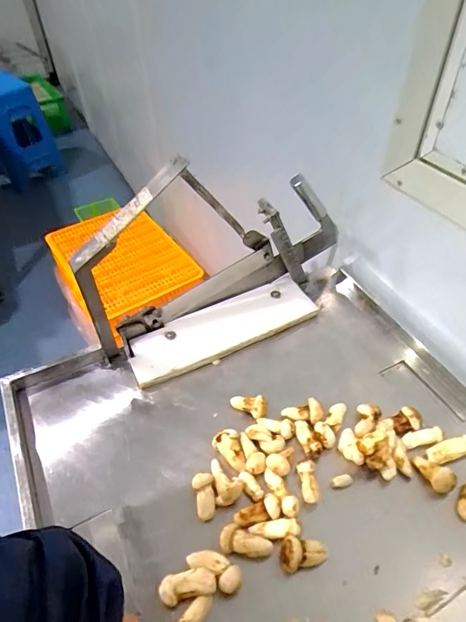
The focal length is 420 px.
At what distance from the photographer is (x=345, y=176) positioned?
28.73 inches

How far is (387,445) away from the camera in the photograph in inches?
20.19

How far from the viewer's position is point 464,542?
47.4cm

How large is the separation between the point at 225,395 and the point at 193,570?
229 mm

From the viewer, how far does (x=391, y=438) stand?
52.2 cm

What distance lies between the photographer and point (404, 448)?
20.96 inches

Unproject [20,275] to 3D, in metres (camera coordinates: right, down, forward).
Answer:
(-1.093, -0.183, 2.137)

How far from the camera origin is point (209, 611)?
16.55 inches

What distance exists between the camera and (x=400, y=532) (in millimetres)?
488

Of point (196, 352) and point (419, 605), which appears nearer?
point (419, 605)

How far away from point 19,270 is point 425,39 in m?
2.096

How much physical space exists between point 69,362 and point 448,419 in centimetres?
55.7

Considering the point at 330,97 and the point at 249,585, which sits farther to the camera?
the point at 330,97

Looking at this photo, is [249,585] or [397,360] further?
[397,360]

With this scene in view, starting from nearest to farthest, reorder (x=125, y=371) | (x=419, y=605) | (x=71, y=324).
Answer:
(x=419, y=605) < (x=125, y=371) < (x=71, y=324)

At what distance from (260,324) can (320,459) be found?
22.4cm

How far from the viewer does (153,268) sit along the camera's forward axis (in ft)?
4.839

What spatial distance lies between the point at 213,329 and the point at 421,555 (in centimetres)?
39.7

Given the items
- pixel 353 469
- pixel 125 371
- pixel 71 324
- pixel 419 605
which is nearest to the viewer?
pixel 419 605

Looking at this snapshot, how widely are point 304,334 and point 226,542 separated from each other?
33.9 cm

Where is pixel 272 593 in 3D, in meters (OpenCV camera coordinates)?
(0.043, 0.306, 0.450)

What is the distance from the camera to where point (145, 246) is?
5.002 feet

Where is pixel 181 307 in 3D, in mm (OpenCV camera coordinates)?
(-84, -5, 684)
